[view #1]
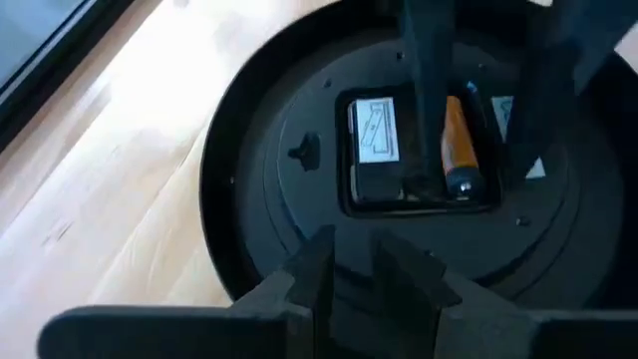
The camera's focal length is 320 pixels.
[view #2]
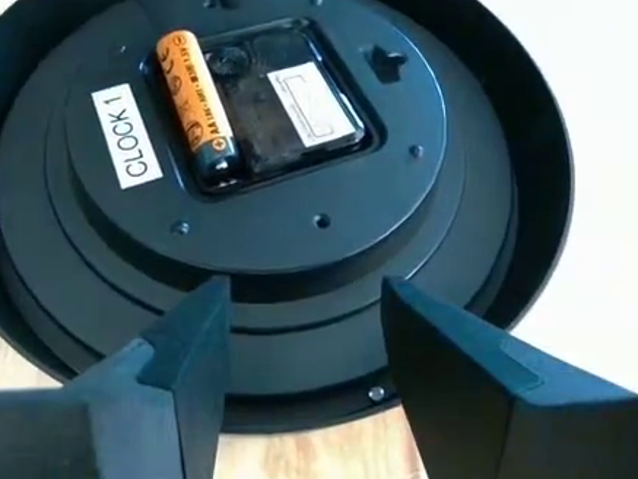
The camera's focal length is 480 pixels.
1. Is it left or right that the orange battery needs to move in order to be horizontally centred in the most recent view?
right
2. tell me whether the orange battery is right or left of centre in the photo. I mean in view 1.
right
